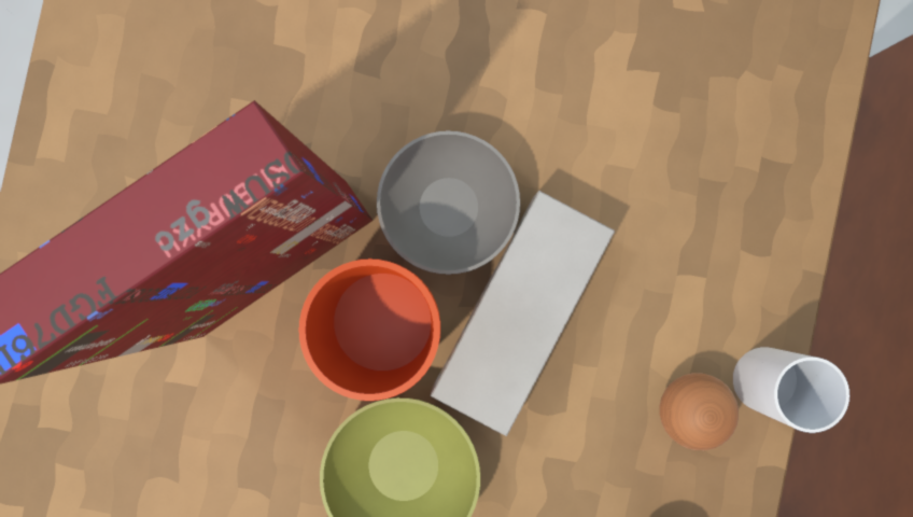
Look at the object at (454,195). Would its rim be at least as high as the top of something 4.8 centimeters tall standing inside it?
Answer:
No
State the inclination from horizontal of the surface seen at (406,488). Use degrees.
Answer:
0
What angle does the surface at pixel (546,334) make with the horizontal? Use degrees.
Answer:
0
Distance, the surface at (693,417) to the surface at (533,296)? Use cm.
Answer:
11.6
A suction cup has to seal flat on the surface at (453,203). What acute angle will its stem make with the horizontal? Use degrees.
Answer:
90
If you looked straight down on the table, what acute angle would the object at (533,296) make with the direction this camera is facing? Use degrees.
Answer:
27
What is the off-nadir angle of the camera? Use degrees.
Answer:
1
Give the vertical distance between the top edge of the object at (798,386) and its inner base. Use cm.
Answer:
6.6
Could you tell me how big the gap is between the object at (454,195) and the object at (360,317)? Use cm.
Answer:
0.5
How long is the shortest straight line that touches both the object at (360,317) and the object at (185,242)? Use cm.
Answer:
1.9
